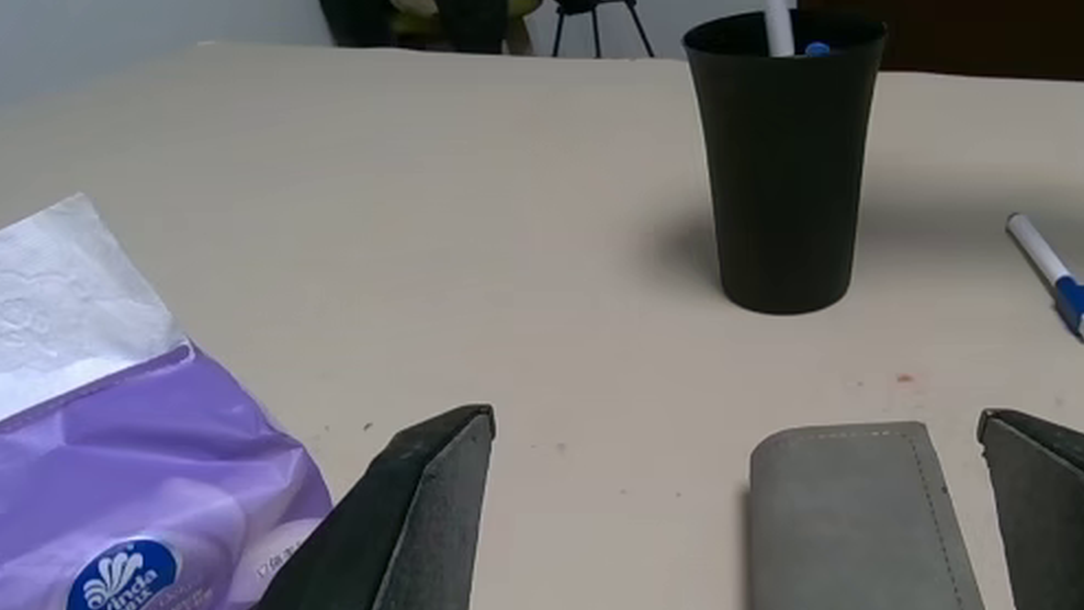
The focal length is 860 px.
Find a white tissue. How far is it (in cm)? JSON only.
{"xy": [55, 314], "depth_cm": 24.3}
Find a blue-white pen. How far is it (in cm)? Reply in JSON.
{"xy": [1080, 306], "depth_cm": 34.9}
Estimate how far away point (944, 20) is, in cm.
199.6
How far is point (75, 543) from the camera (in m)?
0.219
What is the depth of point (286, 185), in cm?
58.6
